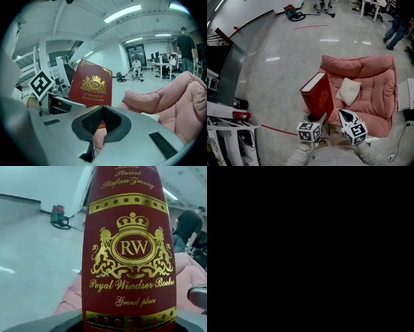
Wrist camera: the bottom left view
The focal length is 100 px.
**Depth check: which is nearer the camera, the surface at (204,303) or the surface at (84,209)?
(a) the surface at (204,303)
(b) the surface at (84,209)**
(a) the surface at (204,303)

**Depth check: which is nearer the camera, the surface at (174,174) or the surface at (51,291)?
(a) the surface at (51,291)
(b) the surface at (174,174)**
(a) the surface at (51,291)

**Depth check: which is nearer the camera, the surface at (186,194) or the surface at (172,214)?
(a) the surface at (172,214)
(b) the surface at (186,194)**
(b) the surface at (186,194)

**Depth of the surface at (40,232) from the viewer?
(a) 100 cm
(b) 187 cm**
(b) 187 cm

